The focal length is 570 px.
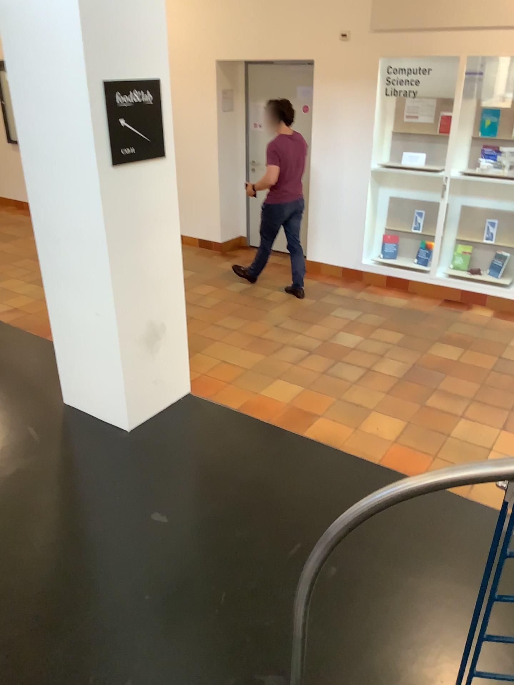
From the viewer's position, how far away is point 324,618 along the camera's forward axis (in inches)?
91.6

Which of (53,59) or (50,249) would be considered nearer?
(53,59)

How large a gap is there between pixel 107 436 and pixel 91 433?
11cm

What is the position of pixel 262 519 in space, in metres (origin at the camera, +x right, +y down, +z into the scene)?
(0.03, 0.93, 2.88)

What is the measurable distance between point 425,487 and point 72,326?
286cm

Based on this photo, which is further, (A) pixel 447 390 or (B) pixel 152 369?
(A) pixel 447 390

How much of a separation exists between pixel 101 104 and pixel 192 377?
6.59ft

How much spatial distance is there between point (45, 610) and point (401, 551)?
1.59 metres

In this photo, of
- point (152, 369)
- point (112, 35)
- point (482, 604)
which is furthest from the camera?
point (152, 369)

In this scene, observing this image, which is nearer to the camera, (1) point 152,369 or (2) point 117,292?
(2) point 117,292

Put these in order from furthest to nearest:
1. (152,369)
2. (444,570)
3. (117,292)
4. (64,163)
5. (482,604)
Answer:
(152,369), (117,292), (64,163), (444,570), (482,604)

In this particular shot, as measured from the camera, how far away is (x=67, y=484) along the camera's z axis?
309 cm

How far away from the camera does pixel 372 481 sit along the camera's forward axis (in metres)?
3.14

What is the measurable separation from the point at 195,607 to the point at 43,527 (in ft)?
2.98

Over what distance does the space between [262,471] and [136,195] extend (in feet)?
5.51

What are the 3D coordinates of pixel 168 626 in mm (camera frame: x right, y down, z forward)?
(-353, 1179, 2307)

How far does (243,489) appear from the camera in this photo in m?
3.07

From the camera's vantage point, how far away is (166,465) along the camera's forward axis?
3.25m

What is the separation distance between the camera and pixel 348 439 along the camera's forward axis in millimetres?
3484

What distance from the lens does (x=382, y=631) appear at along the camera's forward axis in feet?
7.49

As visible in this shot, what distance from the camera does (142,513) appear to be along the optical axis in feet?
9.50

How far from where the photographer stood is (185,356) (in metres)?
3.90

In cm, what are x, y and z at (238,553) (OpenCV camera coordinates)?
(-8, 102, 267)
